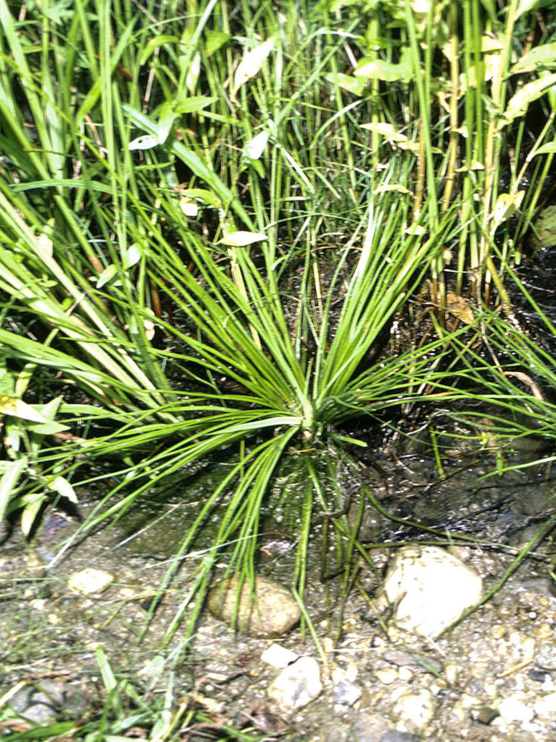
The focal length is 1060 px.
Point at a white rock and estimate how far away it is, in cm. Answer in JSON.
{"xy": [430, 589], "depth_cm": 102.2}
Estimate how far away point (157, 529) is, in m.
1.122
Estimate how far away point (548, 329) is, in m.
1.242
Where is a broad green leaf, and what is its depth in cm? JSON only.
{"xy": [191, 164], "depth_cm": 116.1}
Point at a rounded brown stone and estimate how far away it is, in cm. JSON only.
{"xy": [254, 606], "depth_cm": 102.4}
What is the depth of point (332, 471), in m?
1.144
